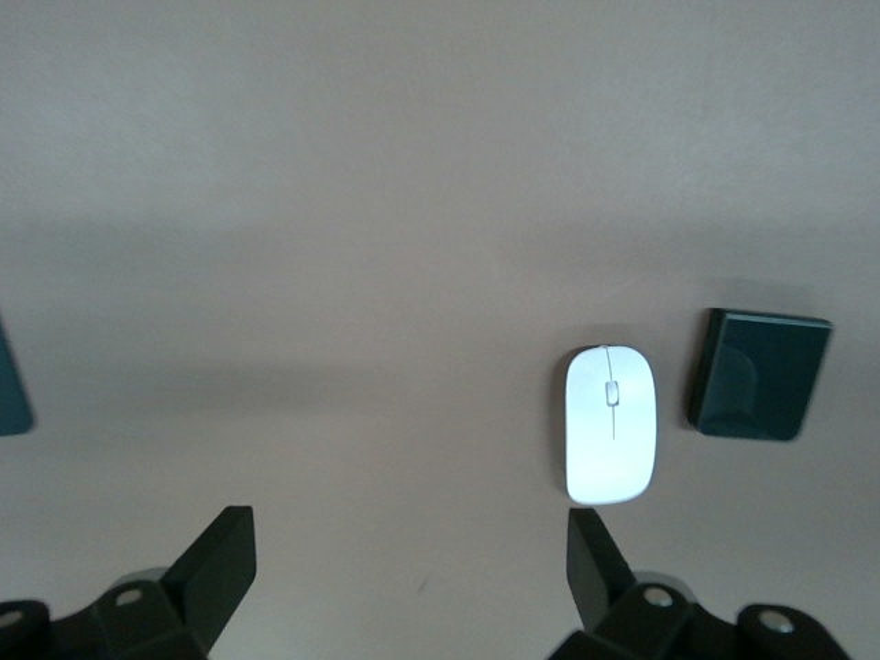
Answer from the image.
> Where does the white mouse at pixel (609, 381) sit, left or right, with respect to the gripper?
right
> What's the distance from my viewpoint to the white mouse, in centimetres? Just the number.
32.4
> which way in the cam pic up or down so the jaws face the white mouse
up
